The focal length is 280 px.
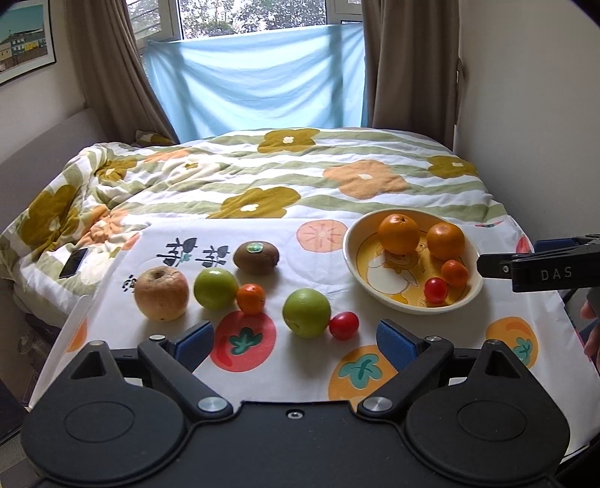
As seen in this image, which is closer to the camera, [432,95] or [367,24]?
[367,24]

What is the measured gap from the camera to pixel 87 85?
112.0cm

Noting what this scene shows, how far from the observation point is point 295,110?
4.863ft

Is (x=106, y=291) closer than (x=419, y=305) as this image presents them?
No

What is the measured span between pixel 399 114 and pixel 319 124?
48.3cm

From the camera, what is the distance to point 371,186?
876 millimetres

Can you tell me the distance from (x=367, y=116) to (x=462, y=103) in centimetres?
55.8

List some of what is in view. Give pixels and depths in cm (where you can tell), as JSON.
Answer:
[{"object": "kiwi", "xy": [256, 257], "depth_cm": 36.1}, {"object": "cream bowl", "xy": [398, 300]}, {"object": "flowered quilt", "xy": [285, 176], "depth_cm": 93.4}, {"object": "phone", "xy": [73, 262], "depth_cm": 71.8}, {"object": "cherry tomato", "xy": [344, 326], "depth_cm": 28.9}, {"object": "small tangerine", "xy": [250, 298], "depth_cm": 31.7}]

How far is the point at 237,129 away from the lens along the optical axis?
1.565 meters

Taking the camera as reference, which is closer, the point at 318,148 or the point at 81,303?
the point at 81,303

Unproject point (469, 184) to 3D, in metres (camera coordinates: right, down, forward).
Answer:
(0.609, -0.266, 0.812)

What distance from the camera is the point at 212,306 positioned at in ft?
1.049

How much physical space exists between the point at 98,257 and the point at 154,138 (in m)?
1.099

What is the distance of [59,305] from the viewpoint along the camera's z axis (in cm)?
61.3

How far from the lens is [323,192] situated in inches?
33.80

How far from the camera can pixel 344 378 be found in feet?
0.873

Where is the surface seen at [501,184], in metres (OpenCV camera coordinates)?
(0.882, -0.323, 0.919)

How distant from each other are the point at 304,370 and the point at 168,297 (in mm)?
173
